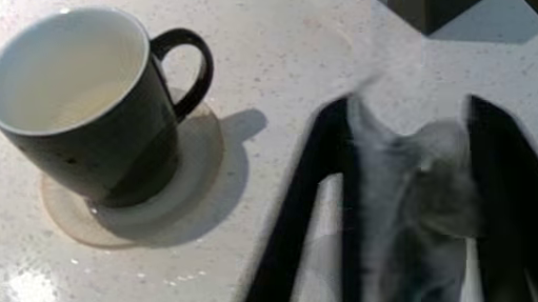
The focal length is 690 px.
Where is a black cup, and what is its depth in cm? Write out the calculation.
Location: (80, 106)
Edges: (57, 180), (125, 14)
Apparent size = √((125 - 57)² + (180 - 14)²) = 179 px
Actual size ≈ 10.0 cm
Distance from the camera = focal length · actual size / apparent size = 690 · 10.0 / 179 = 38.5 cm
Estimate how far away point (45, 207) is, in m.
0.437
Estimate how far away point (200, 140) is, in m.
0.457
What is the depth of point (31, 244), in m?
0.423
